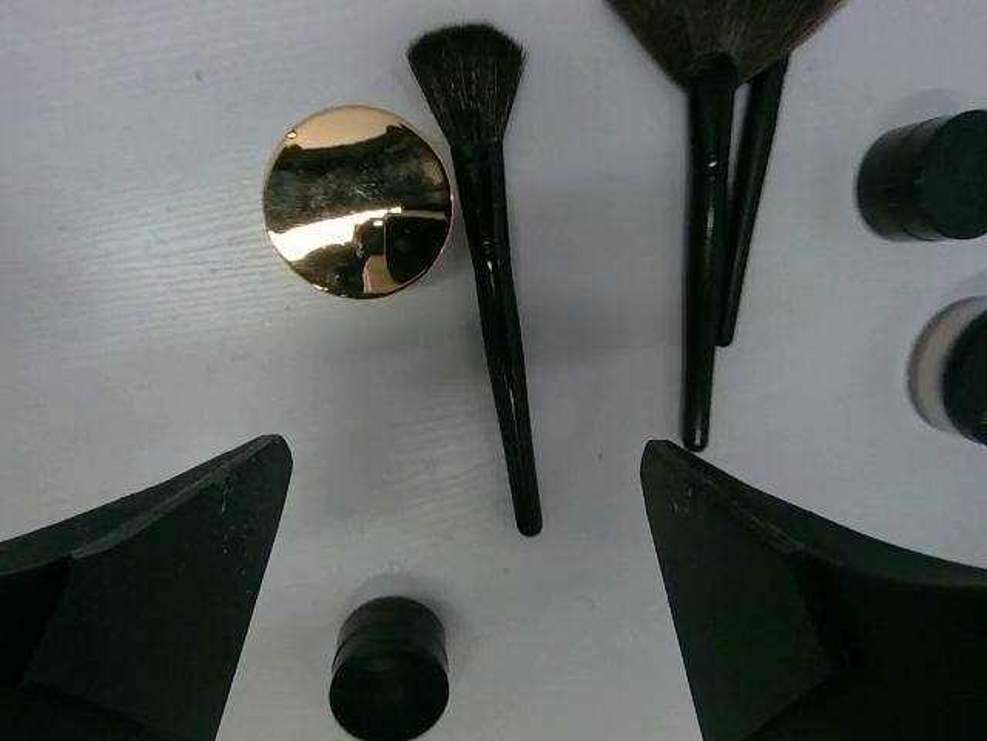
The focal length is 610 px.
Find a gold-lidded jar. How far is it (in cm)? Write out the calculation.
Pixel: (358, 189)
Opposite edges: (357, 107), (357, 297)
Apparent size = 297 − 107 = 190 px
Real size ≈ 5.5 cm
Depth = focal length × real size ÷ apparent size = 610 × 5.5 ÷ 190 = 17.7 cm
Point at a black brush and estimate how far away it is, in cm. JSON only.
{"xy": [468, 68], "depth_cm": 21.0}
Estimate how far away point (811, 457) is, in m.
0.268
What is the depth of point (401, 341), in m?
0.234
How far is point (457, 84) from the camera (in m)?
0.211
